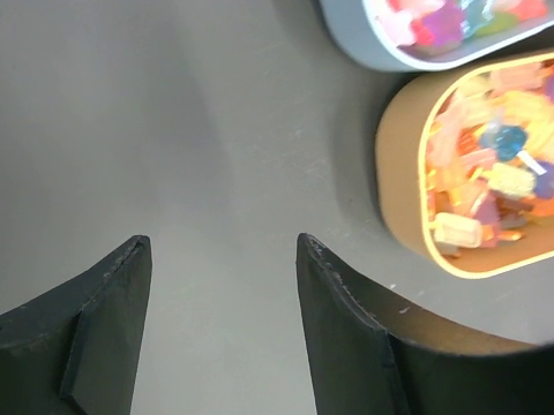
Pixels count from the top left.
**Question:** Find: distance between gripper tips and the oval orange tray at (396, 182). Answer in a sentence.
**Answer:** The fingertips are 110 millimeters from the oval orange tray at (396, 182).

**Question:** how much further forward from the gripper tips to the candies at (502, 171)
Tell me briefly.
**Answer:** 81 millimeters more.

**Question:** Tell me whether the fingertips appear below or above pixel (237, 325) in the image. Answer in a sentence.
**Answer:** In the image, the fingertips are above pixel (237, 325).

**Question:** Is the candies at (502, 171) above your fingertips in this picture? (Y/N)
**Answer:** Y.

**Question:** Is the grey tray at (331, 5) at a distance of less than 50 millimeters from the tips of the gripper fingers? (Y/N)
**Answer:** N

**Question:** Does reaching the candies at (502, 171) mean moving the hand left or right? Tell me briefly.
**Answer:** The candies at (502, 171)? right.

